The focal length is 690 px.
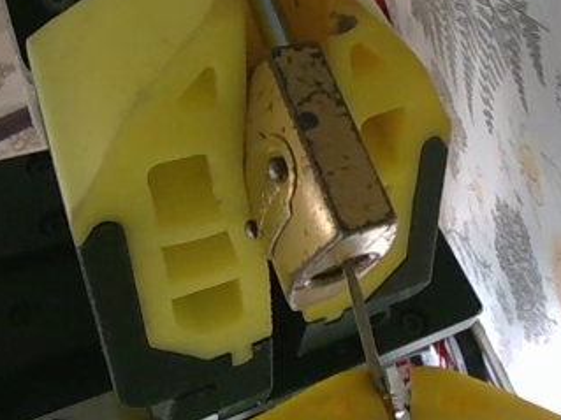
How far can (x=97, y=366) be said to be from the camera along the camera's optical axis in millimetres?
146

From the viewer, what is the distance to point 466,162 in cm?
26.6

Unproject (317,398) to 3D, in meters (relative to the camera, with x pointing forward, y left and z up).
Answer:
(0.083, -0.005, -0.022)

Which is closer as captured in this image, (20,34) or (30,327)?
(30,327)

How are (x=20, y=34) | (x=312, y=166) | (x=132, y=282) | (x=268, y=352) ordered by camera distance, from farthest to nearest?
1. (x=20, y=34)
2. (x=268, y=352)
3. (x=132, y=282)
4. (x=312, y=166)

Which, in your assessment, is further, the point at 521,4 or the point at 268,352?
the point at 521,4

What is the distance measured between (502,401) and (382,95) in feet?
0.145

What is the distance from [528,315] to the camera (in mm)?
234

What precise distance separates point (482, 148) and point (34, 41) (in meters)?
0.169

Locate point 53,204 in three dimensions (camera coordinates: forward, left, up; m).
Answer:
(0.150, 0.046, 0.002)

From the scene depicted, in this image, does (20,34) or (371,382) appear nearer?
(371,382)

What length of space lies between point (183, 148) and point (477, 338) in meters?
0.319

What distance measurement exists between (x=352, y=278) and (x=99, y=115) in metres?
0.038

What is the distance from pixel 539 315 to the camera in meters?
0.219

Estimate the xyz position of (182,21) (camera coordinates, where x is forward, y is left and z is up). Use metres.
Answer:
(0.084, 0.012, 0.023)

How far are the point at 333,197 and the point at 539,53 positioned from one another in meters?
0.094

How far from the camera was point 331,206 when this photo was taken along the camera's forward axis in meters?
0.077

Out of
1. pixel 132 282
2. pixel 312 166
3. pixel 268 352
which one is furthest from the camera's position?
pixel 268 352

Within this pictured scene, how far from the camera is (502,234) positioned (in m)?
0.241

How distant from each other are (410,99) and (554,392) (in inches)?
6.58

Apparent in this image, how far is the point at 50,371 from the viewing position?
0.144 metres

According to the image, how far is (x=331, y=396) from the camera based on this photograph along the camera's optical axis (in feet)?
0.273

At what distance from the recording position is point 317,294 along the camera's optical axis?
0.098 meters
